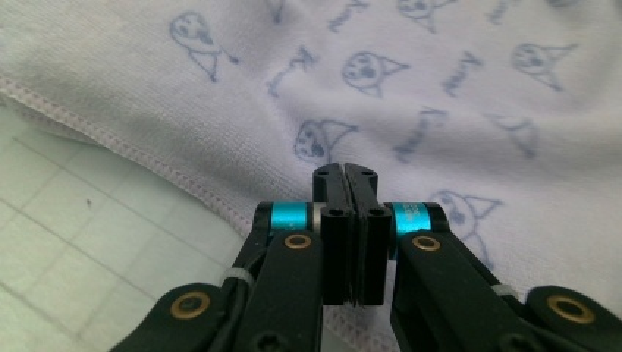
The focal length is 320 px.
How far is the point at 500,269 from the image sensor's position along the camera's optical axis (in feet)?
0.32

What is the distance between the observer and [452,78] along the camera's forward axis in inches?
5.76

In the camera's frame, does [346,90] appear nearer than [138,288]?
No

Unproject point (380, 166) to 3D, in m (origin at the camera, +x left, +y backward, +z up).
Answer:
(-0.025, -0.116, 0.004)

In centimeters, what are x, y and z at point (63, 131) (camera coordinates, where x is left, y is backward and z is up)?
(8.8, -11.2, 1.6)

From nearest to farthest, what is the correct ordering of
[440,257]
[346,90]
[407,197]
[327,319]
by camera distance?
1. [440,257]
2. [327,319]
3. [407,197]
4. [346,90]

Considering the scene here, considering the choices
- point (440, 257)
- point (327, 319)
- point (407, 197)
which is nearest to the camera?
point (440, 257)

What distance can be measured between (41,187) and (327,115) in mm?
110

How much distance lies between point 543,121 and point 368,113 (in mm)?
74

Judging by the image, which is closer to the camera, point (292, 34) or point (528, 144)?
point (528, 144)

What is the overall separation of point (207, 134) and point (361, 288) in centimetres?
6.6

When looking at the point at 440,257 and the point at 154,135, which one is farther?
the point at 154,135

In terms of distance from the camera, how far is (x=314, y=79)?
0.445 feet

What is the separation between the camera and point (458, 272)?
63 millimetres

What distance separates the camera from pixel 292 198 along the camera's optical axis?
4.14 inches

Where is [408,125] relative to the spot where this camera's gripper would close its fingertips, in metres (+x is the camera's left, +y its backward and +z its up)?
(-0.028, -0.010, 0.027)

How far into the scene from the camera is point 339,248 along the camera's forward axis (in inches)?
3.11

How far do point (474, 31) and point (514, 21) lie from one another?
0.03 metres

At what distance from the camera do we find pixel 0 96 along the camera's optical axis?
11.7 cm

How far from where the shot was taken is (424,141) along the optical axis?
12.2cm

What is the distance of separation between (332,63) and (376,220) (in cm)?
9.1

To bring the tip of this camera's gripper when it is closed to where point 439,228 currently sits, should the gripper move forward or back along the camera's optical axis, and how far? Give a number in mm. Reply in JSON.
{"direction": "back", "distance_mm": 32}

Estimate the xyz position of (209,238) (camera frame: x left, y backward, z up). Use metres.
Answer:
(0.036, -0.112, -0.022)

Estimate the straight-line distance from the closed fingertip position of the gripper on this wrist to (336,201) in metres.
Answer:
0.03

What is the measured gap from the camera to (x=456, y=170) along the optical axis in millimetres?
118

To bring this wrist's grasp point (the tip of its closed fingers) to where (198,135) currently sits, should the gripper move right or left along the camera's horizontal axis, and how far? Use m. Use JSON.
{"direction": "left", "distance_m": 0.046}
